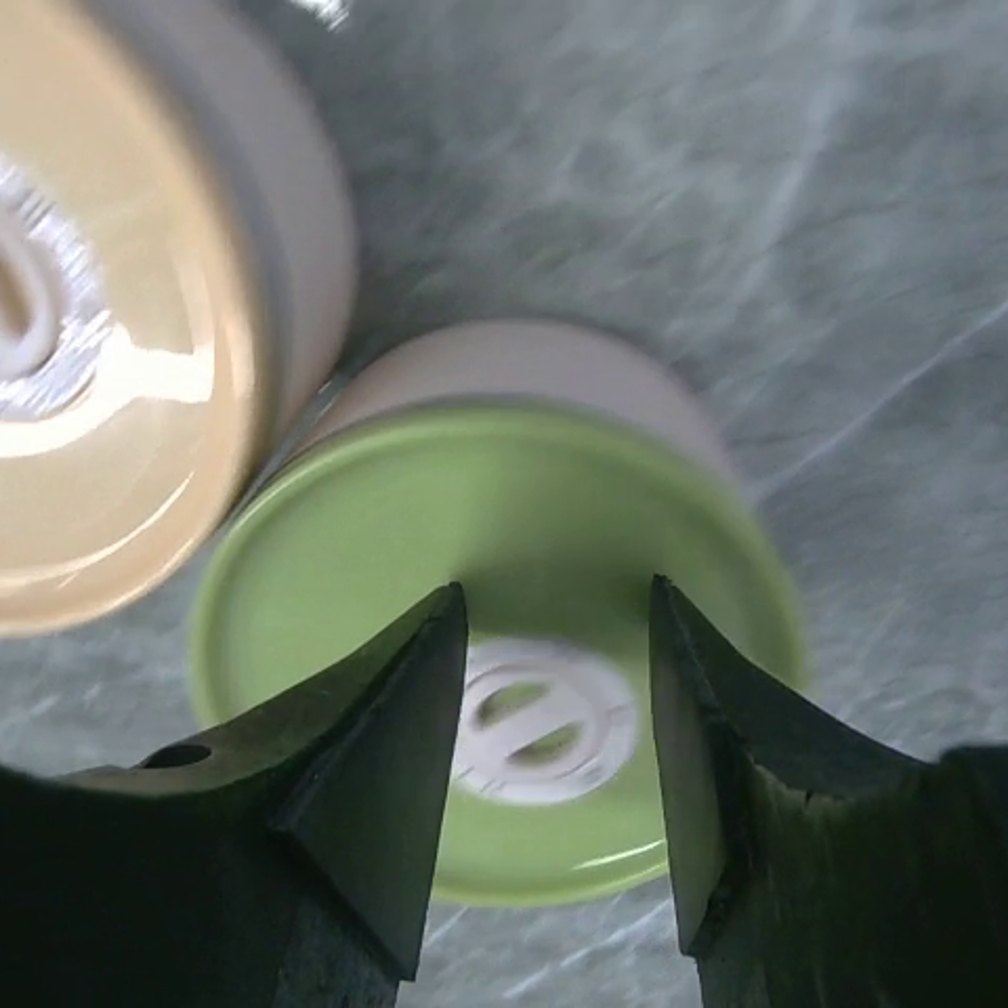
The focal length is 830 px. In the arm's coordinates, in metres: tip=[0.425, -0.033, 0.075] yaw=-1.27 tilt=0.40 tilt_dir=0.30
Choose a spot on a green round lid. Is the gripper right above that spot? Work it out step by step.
Green round lid: pixel (551, 509)
Going straight down, the gripper lands at: (553, 602)
Offset right in the image ≈ 0.001 m
Offset up in the image ≈ 0.020 m
Image right, in the arm's axes = (cos(yaw), sin(yaw)) = (cos(-1.27), sin(-1.27)) = (0.296, -0.955)
Image up, in the arm's axes = (-sin(yaw), cos(yaw)) = (0.955, 0.296)
Move = offset right · image right + offset up · image up = 0.001 · (0.296, -0.955) + 0.020 · (0.955, 0.296) = (0.019, 0.005) m
New position = tip + move = (0.425, -0.033) + (0.019, 0.005) = (0.444, -0.028) m
Length of the move = √(0.019² + 0.005²) = 0.01965 m
Lined up (within 0.02 m)? 0.01965 < 0.02, so yes
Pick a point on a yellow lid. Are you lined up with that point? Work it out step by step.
Yellow lid: pixel (59, 481)
Going straight down, the gripper lands at: (553, 602)
Offset right in the image ≈ -0.081 m
Offset up in the image ≈ 0.026 m
Image right, in the arm's axes = (cos(yaw), sin(yaw)) = (cos(-1.27), sin(-1.27)) = (0.296, -0.955)
Image up, in the arm's axes = (-sin(yaw), cos(yaw)) = (0.955, 0.296)
Move = offset right · image right + offset up · image up = -0.081 · (0.296, -0.955) + 0.026 · (0.955, 0.296) = (0.001, 0.085) m
New position = tip + move = (0.425, -0.033) + (0.001, 0.085) = (0.426, 0.052) m
Length of the move = √(0.001² + 0.085²) = 0.085 m
Lined up (within 0.02 m)? 0.085 ≥ 0.02, so no
